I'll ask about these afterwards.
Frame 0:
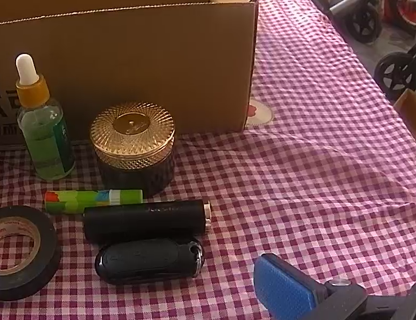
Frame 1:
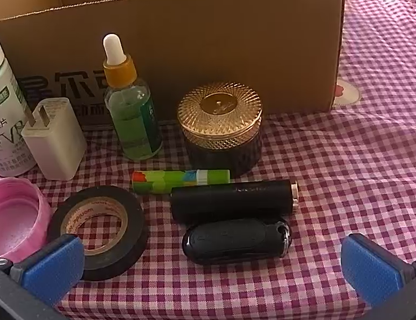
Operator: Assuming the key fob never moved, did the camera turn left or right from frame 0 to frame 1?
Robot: left
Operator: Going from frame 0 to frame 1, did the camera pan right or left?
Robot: left
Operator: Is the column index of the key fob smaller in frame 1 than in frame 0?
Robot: no
